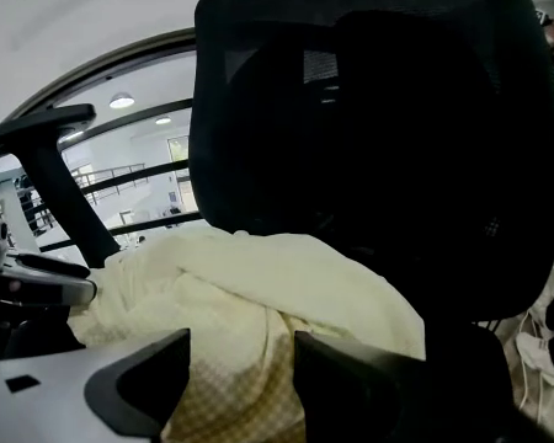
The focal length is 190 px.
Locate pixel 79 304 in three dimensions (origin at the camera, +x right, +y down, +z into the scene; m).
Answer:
(-0.190, 0.079, 0.106)

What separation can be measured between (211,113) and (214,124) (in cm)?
2.2

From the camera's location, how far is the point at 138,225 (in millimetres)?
548

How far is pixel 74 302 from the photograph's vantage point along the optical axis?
0.101 meters

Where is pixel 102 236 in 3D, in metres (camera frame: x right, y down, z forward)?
(-0.286, 0.020, 0.223)

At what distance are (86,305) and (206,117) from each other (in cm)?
30.3

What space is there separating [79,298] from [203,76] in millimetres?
365

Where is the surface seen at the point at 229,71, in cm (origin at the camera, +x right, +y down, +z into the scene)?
(-6.2, -23.1, 23.7)

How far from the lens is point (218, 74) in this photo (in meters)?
0.242

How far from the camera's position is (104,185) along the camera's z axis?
0.452m

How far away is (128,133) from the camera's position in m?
4.654

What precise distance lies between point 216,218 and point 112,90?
599.9 centimetres

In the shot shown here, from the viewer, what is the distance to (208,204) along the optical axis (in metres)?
0.312

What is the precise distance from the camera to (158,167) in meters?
0.496

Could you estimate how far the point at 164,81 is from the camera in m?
3.964

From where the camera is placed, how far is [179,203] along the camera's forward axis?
735.1 centimetres
